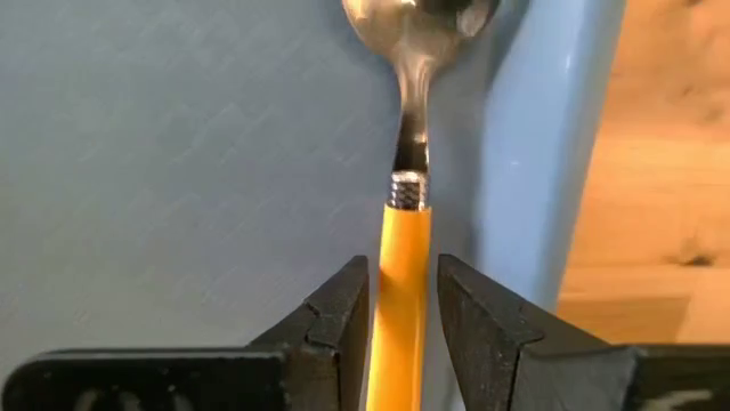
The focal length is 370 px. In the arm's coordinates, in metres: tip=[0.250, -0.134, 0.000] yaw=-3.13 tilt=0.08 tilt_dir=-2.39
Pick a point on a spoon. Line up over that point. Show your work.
Spoon: pixel (405, 228)
Going straight down, the gripper lands at: (408, 269)
Gap right in the image ≈ -0.002 m
Gap up in the image ≈ 0.015 m
Image right, in the arm's axes = (cos(yaw), sin(yaw)) = (cos(-3.13), sin(-3.13)) = (-1.000, -0.012)
Image up, in the arm's axes = (-sin(yaw), cos(yaw)) = (0.012, -1.000)
Move = gap right * image right + gap up * image up = -0.002 * (-1.000, -0.012) + 0.015 * (0.012, -1.000) = (0.002, -0.015) m
Target = tip + move = (0.250, -0.134) + (0.002, -0.015) = (0.252, -0.149) m
Length of the move = sqrt(0.002^2 + (-0.015)^2) = 0.015 m
Lined up already (within 0.02 m)? 0.015 < 0.02, so yes
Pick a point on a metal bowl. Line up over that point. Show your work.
Metal bowl: pixel (418, 17)
Going straight down, the gripper lands at: (408, 269)
Gap right in the image ≈ 0.001 m
Gap up in the image ≈ 0.067 m
Image right, in the arm's axes = (cos(yaw), sin(yaw)) = (cos(-3.13), sin(-3.13)) = (-1.000, -0.012)
Image up, in the arm's axes = (-sin(yaw), cos(yaw)) = (0.012, -1.000)
Move = gap right * image right + gap up * image up = 0.001 * (-1.000, -0.012) + 0.067 * (0.012, -1.000) = (0.000, -0.067) m
Target = tip + move = (0.250, -0.134) + (0.000, -0.067) = (0.250, -0.201) m
Length of the move = sqrt(0.000^2 + (-0.067)^2) = 0.067 m
Lined up already (within 0.02 m)? 0.067 >= 0.02, so no
